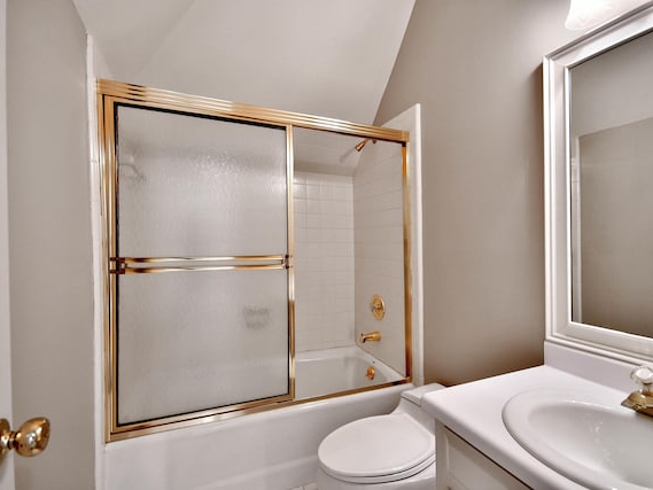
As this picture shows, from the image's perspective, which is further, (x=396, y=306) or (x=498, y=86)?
(x=396, y=306)

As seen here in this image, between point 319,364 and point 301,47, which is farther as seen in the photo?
point 319,364

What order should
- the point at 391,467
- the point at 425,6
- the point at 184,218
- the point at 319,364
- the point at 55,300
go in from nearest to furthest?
the point at 55,300 < the point at 391,467 < the point at 184,218 < the point at 425,6 < the point at 319,364

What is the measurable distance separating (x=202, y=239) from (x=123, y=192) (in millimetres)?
368

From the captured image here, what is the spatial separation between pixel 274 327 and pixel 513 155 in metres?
1.34

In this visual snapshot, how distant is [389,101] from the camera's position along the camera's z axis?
6.89 feet

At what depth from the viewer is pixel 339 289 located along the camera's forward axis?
2.69 m

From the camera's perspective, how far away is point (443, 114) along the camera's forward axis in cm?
161

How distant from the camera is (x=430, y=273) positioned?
5.65 feet

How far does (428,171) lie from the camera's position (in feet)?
5.69

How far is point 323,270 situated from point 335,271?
0.38ft

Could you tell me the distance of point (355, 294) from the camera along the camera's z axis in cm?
271

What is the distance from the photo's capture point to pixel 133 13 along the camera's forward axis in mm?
1293

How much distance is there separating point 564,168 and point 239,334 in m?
1.51

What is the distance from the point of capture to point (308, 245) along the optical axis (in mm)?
2598

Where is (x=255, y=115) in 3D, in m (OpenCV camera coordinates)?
(-0.35, -0.63, 1.53)

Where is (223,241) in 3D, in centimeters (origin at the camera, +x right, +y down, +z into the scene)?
(-49, -2, 151)

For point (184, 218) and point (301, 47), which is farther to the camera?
point (301, 47)

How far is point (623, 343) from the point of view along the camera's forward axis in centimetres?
87

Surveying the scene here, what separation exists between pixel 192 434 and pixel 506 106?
6.41ft

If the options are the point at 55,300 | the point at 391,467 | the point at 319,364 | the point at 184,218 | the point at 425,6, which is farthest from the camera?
the point at 319,364

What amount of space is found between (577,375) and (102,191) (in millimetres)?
1834

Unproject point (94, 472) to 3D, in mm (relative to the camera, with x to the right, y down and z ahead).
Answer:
(-879, 865, 1210)
